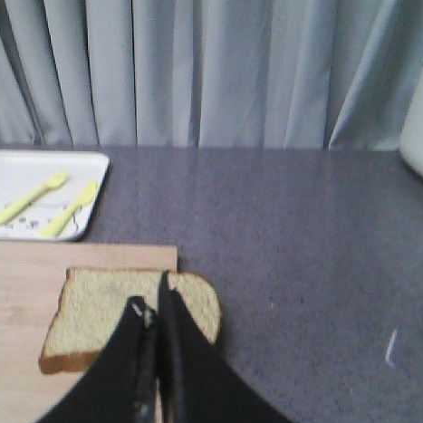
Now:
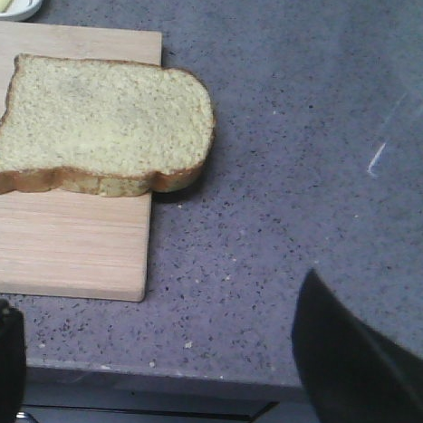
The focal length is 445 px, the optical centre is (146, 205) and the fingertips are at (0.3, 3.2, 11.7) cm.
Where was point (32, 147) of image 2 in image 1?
[78, 335]
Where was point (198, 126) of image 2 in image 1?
[208, 316]
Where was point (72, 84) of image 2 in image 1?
[109, 287]
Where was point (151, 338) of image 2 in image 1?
out of view
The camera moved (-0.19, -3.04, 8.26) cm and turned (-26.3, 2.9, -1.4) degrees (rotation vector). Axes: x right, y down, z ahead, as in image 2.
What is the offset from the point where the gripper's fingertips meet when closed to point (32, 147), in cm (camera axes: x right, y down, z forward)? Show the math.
Same point in image 1: (78, 335)
Lens distortion: small
With the camera's turn undone = (78, 335) rotated by (26.3, -2.9, 1.4) degrees = (56, 125)
Parallax in x = 56 - 32 = 24 px
Pixels from centre = 56 - 146 = -90 px
Depth = (focal length · move right - pixels from centre · move ahead) / parallax = (445 · (-0.19) - (-90) · 8.26) / 24 = (-84.55 - (-743.4)) / 24 = 658.85 / 24 = 27.5 cm
Right of the camera = (x - centre x) · depth / focal length = (32 - 146) · 27.5 / 445 = -7.0 cm
Down from the camera = (y - centre y) · depth / focal length = (147 - 205) · 27.5 / 445 = -3.6 cm
From the fingertips = (right, down, depth) - fingertips = (-7.0, -3.6, 27.5) - (0.3, 3.2, 11.7) = (-7.3, -6.8, 15.8) cm
Between the fingers? no
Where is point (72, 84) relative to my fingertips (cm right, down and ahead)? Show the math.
Same point in image 1: (109, 287)
Lens distortion: small
With the camera's turn undone = (109, 287) rotated by (26.3, -2.9, 1.4) degrees = (85, 77)
Parallax in x = 85 - 72 = 13 px
Pixels from centre = 85 - 146 = -61 px
Depth = (focal length · move right - pixels from centre · move ahead) / parallax = (445 · (-0.19) - (-61) · 8.26) / 13 = (-84.55 - (-503.86)) / 13 = 419.31 / 13 = 32.3 cm
Right of the camera = (x - centre x) · depth / focal length = (72 - 146) · 32.3 / 445 = -5.4 cm
Down from the camera = (y - centre y) · depth / focal length = (84 - 205) · 32.3 / 445 = -8.8 cm
From the fingertips = (right, down, depth) - fingertips = (-5.4, -8.8, 32.3) - (0.3, 3.2, 11.7) = (-5.7, -12.0, 20.6) cm
Between the fingers? no
